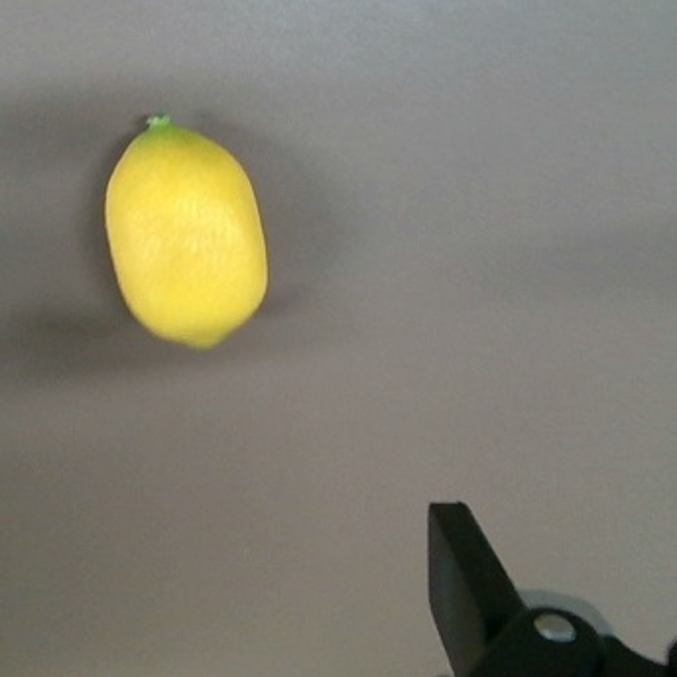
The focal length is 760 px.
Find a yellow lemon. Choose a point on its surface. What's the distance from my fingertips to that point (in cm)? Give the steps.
Where the fingertips would meet: pixel (206, 514), depth ≈ 16.4 cm
Yellow lemon: pixel (189, 233), depth ≈ 27.6 cm
Ahead = object depth - fingertip depth = 27.6 - 16.4 = 11.2 cm
Right of the fingertips ≈ -1.3 cm
Down from the fingertips ≈ -6.1 cm
Total distance = √(ahead² + right² + down²) = √(11.2² + (-1.3)² + (-6.1)²) = 12.8 cm
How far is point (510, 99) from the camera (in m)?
0.319
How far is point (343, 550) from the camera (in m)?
0.375
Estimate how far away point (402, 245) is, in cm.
33.4
